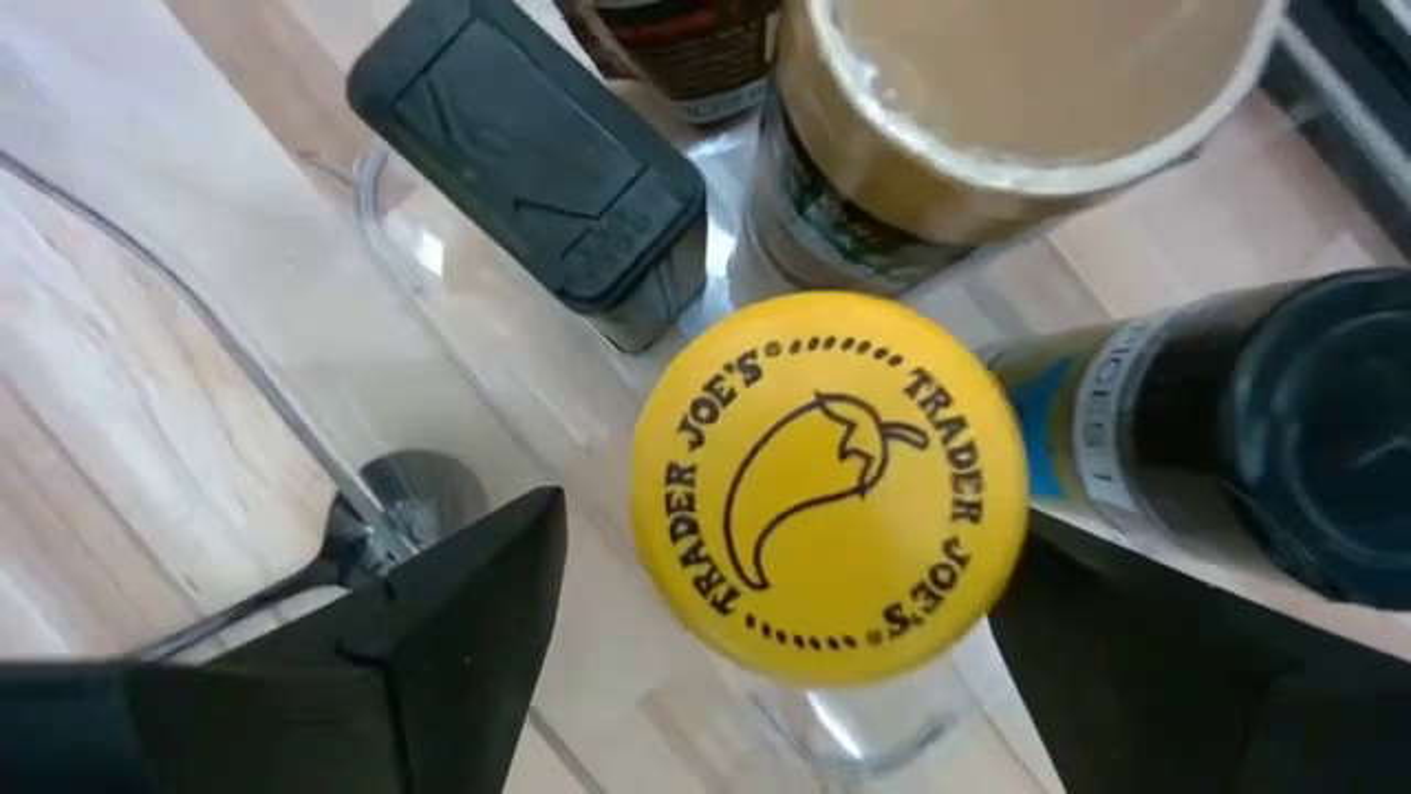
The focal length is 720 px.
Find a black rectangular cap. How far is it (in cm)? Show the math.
Position in the image: (530, 162)
Edges: (463, 211), (589, 73)
Span in the image = √((589 - 463)² + (211 - 73)²) = 187 px
Physical span ≈ 3.0 cm
Depth = focal length · physical span / span in the image = 720 · 3.0 / 187 = 11.6 cm
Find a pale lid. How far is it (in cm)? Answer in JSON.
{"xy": [1019, 89], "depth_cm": 8.5}
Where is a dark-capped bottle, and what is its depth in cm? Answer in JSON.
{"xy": [1293, 420], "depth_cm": 9.2}
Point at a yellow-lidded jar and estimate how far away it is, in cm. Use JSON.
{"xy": [832, 477], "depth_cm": 8.3}
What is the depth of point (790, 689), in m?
0.198
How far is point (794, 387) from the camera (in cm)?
8.5
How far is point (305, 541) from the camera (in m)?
0.198
